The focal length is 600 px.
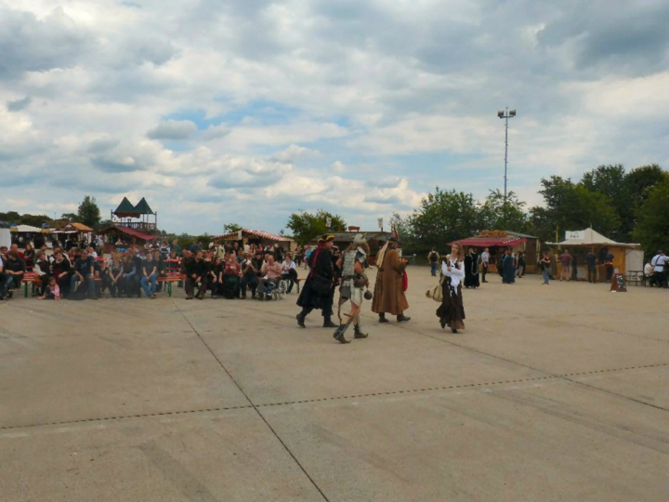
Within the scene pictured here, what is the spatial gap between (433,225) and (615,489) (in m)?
46.3

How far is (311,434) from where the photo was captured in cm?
488

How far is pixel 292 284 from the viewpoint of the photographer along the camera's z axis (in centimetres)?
1836

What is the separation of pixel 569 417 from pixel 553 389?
1.07 meters

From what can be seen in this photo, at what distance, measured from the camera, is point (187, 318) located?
11.9 meters

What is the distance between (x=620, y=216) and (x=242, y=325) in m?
73.4

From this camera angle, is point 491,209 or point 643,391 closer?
point 643,391

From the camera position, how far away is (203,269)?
16.0 metres

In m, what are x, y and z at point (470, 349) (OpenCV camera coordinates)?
(2.00, 1.44, 8.88)

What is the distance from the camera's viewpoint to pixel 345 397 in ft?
19.8

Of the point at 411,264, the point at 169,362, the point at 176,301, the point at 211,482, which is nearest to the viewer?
the point at 211,482

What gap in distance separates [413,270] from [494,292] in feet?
63.2

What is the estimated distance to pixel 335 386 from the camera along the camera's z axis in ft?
21.4

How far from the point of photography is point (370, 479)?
399cm

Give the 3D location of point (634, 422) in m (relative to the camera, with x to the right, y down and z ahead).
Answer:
(2.65, 1.52, 5.33)

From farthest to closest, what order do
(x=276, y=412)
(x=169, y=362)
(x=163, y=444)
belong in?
(x=169, y=362), (x=276, y=412), (x=163, y=444)

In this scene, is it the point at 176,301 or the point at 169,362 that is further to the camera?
the point at 176,301

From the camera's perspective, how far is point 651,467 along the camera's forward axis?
14.0ft

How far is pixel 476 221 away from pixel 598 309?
35.9m

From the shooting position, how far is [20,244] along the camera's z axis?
38250 millimetres

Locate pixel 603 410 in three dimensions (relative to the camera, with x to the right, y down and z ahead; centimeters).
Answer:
(254, 150, 569)

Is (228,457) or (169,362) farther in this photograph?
(169,362)

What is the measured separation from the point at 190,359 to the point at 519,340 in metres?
5.19
